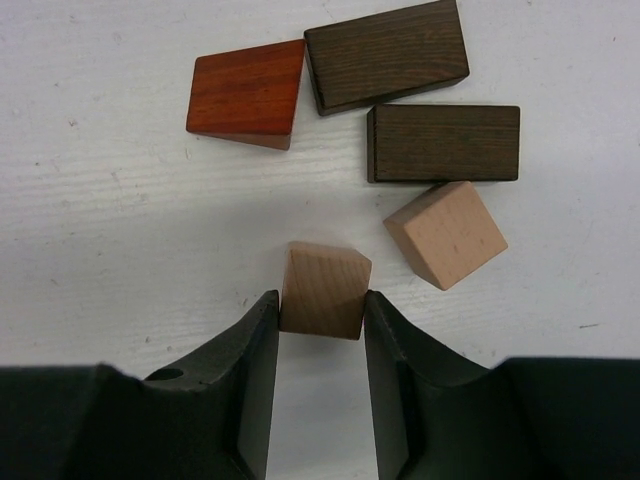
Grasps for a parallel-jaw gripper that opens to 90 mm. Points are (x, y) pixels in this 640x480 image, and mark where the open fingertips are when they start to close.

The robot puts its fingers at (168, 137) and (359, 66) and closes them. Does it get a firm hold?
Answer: No

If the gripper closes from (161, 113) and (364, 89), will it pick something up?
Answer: No

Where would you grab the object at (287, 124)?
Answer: [[237, 170], [253, 25]]

